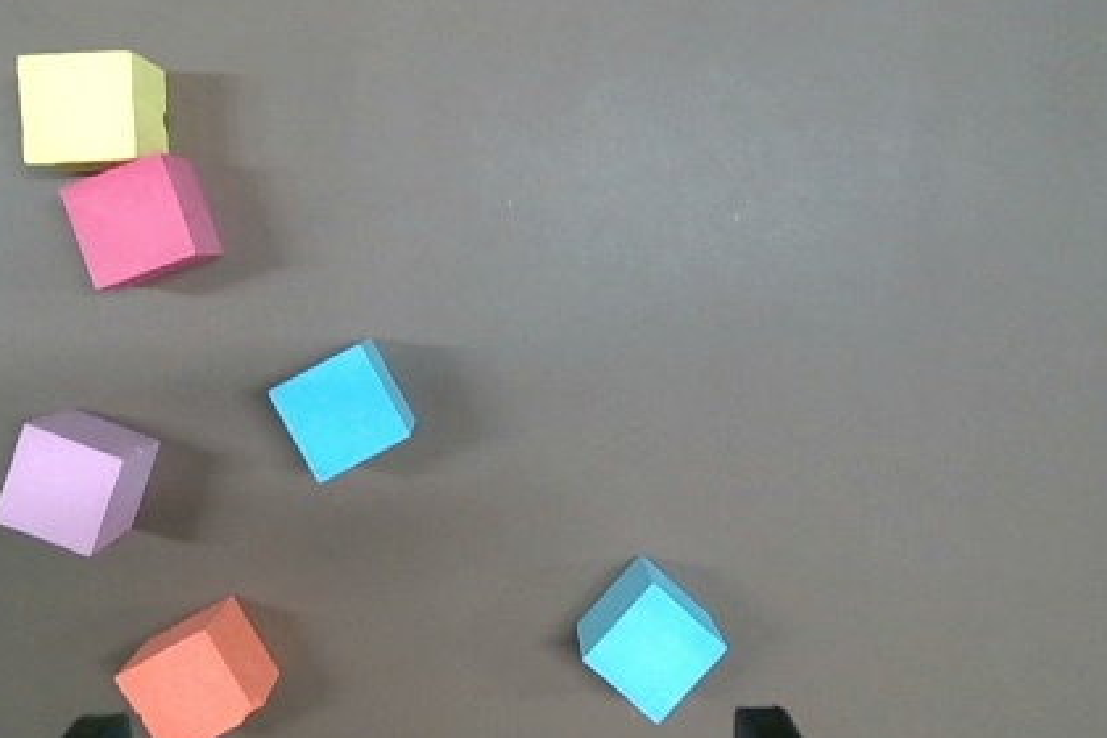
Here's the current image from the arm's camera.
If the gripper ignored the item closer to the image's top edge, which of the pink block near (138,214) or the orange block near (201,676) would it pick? The orange block
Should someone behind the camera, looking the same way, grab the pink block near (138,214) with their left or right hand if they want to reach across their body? Right
